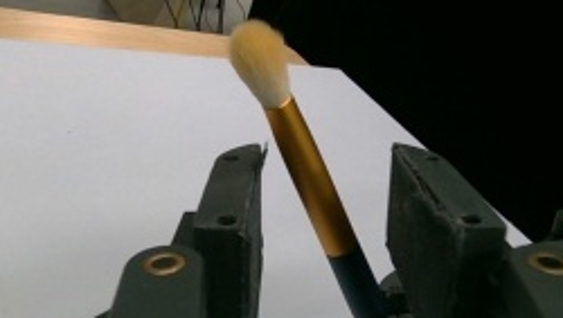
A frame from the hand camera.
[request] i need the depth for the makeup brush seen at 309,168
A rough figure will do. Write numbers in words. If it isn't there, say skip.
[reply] ten centimetres
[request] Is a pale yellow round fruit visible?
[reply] no
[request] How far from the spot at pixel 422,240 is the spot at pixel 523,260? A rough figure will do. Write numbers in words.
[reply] two centimetres
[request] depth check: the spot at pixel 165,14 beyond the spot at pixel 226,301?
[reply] yes
